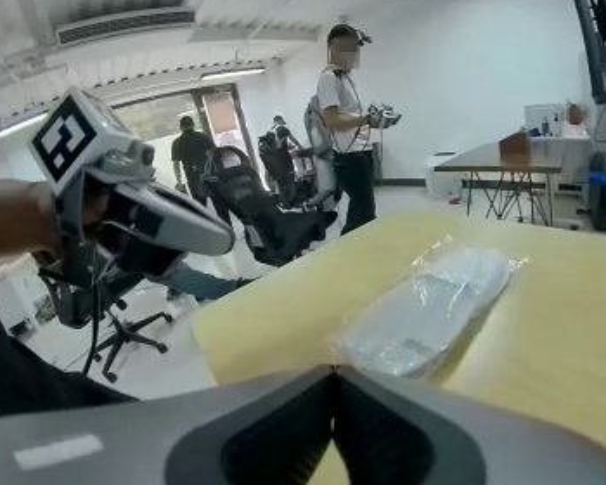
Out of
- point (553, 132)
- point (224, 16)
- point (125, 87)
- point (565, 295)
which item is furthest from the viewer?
point (125, 87)

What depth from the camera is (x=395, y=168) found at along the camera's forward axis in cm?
378.2

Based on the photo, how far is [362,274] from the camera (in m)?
0.45

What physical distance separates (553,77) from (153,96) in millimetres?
6055

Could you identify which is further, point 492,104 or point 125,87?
point 125,87

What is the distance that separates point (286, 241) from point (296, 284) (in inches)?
45.59

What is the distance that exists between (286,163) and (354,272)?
8.455 feet

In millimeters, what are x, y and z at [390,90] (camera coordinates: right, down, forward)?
(1231, -2228, 3342)

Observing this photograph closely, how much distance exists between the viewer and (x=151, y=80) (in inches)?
154.39

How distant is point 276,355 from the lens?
1.048ft

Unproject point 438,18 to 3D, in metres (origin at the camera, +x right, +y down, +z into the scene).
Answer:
(1.594, -2.802, 2.340)

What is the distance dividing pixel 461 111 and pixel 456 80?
0.40 m

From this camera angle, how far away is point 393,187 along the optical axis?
3863mm

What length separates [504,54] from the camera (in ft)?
6.41

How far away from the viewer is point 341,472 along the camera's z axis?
169 mm

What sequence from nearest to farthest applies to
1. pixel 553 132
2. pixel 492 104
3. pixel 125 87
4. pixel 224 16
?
pixel 553 132 → pixel 492 104 → pixel 224 16 → pixel 125 87

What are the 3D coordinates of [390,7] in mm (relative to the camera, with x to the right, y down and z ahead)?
(1123, -3309, 2767)

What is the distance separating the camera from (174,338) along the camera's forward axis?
1766 millimetres

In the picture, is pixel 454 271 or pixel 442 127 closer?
pixel 454 271

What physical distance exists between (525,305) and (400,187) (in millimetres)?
3817

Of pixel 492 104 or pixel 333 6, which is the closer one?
pixel 492 104

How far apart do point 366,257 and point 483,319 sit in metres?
0.26

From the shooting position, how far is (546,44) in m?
1.55
